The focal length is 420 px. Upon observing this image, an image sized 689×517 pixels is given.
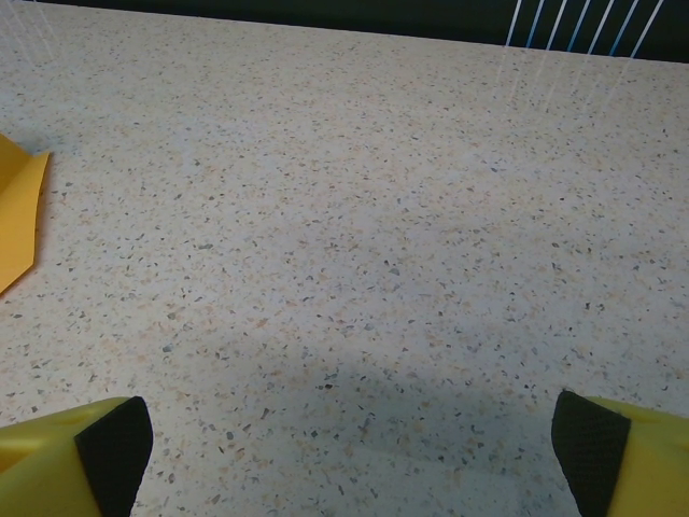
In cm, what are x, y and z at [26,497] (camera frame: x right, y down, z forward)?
(-4.6, 3.4, 6.0)

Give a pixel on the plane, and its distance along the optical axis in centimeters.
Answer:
[16,215], 23.5 centimeters

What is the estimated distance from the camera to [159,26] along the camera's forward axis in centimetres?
40.7

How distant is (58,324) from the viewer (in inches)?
7.71

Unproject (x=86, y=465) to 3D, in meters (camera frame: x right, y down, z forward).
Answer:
(-0.045, 0.036, 0.073)

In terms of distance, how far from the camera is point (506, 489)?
6.04 inches

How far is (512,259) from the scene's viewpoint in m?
0.22

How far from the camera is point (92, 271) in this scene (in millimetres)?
216

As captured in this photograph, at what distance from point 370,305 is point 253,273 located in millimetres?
62

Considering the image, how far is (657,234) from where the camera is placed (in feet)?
0.77

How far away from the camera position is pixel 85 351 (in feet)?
0.61

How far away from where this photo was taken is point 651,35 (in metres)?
0.37

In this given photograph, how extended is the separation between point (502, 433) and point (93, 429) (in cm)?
14.6

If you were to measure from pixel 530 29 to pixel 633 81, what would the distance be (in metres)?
0.10

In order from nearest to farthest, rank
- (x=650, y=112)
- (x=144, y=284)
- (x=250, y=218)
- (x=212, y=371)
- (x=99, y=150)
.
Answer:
(x=212, y=371) < (x=144, y=284) < (x=250, y=218) < (x=99, y=150) < (x=650, y=112)

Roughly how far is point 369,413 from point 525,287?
0.10 metres

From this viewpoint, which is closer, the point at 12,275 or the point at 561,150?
the point at 12,275

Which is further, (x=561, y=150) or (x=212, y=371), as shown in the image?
(x=561, y=150)
